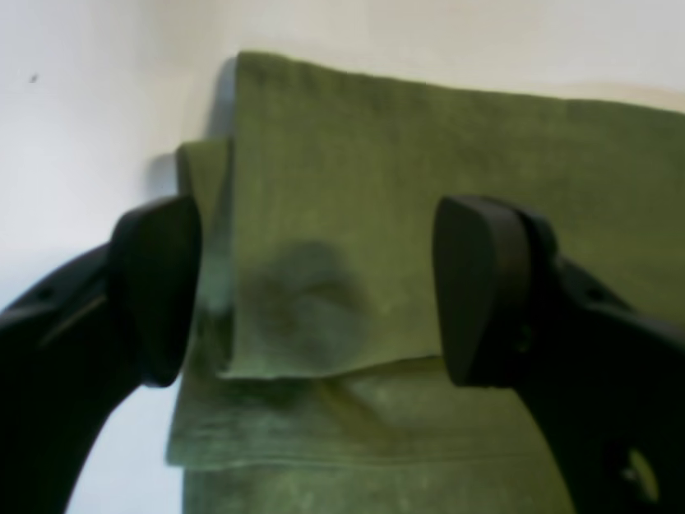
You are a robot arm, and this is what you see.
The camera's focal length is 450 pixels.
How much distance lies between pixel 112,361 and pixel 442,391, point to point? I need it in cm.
About 9.5 centimetres.

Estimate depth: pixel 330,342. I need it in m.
About 0.125 metres.

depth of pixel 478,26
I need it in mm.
About 172 millimetres.

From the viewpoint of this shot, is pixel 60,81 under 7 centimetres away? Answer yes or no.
No.

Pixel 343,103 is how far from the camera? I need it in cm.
About 14.9 centimetres.

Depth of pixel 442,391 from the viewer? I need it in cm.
About 13.6 centimetres.

